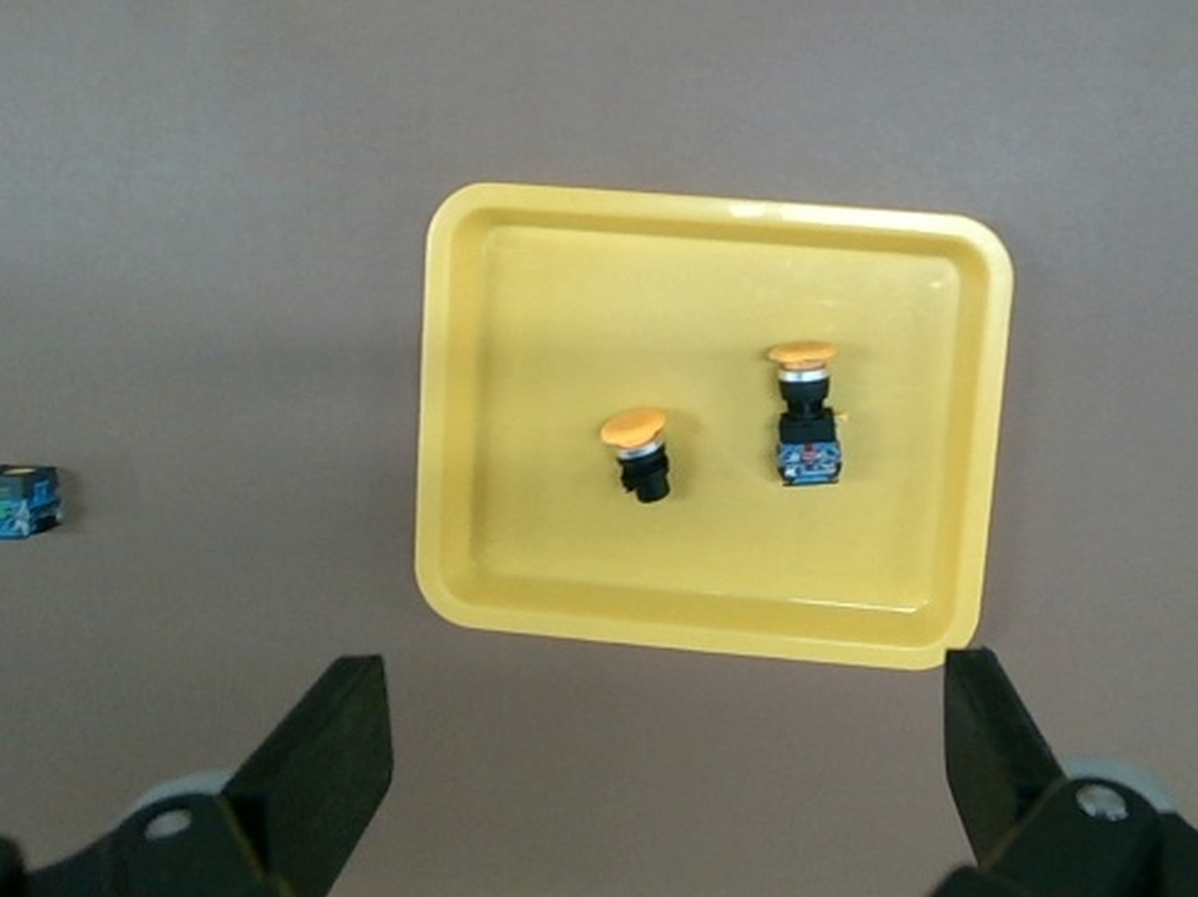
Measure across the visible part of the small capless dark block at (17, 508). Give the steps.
Actual size ≈ 4.5 cm
Edges: (17, 465), (17, 538)
Size in the image = 538 - 465 = 73 px
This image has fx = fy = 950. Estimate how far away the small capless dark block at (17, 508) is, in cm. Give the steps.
Distance = focal length * actual size / size in the image = 950 * 4.5 / 73 = 58.6 cm
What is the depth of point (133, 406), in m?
0.59
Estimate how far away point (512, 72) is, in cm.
55.8
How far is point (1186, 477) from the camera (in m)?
0.55
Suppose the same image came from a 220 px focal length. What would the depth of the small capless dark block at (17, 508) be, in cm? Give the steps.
Distance = focal length * actual size / size in the image = 220 * 4.5 / 73 = 13.6 cm
